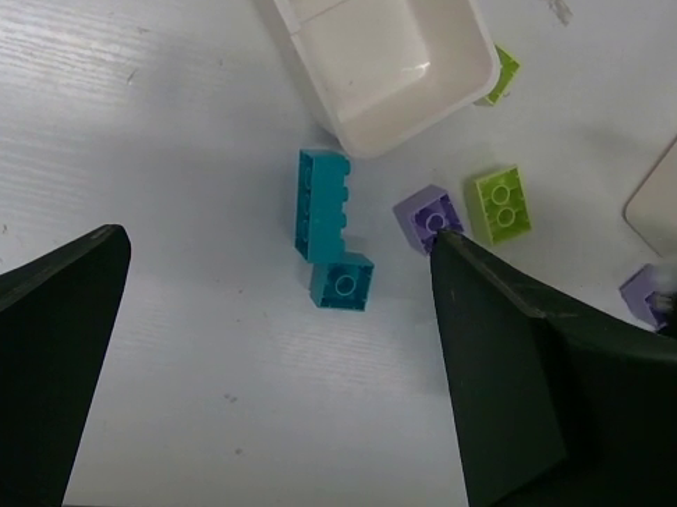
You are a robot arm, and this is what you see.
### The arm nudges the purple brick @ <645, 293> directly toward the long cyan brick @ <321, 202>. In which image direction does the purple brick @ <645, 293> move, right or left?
left

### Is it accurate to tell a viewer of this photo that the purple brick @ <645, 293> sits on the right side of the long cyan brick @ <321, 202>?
yes

